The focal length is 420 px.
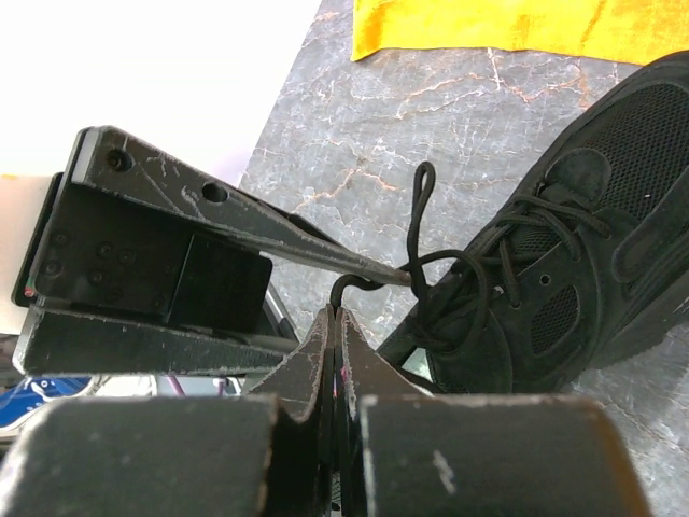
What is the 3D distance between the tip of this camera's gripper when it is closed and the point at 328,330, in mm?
29

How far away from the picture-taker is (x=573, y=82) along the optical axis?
0.27 meters

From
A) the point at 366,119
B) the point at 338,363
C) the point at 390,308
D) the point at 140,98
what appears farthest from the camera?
the point at 140,98

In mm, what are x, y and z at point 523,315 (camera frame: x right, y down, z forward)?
(72, 22, 166)

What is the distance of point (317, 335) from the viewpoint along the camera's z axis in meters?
0.11

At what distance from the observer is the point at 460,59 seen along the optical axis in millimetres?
359

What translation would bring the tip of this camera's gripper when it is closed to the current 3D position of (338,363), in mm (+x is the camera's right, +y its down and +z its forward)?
(1, 5, -43)

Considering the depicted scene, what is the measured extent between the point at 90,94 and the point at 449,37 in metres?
0.49

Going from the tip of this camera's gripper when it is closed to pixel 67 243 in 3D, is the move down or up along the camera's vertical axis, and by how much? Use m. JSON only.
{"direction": "up", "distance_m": 0.026}

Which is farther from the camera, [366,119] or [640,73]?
[366,119]

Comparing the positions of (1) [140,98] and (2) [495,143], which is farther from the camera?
(1) [140,98]

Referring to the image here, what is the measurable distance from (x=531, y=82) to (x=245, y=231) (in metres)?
0.25

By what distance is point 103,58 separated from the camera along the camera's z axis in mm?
564

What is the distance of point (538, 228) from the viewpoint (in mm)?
185

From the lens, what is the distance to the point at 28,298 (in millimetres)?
142

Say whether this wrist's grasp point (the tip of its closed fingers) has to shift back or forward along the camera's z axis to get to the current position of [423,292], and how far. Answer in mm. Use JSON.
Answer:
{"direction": "forward", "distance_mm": 42}

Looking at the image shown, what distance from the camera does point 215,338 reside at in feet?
0.51

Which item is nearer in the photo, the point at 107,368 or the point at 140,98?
the point at 107,368

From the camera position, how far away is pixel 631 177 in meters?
0.17

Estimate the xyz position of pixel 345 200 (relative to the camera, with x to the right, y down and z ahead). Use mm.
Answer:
(3, -62, 444)

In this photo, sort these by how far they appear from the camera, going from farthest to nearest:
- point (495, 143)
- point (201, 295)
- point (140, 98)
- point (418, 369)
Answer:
point (140, 98)
point (495, 143)
point (418, 369)
point (201, 295)

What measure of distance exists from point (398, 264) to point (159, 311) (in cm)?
23.0

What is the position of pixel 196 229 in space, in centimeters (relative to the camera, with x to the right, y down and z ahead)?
(-5.8, -1.2, 16.8)

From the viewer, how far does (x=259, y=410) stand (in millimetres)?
37

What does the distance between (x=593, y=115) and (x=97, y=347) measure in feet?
0.77

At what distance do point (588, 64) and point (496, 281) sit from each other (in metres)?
0.19

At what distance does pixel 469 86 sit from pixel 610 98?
0.16 meters
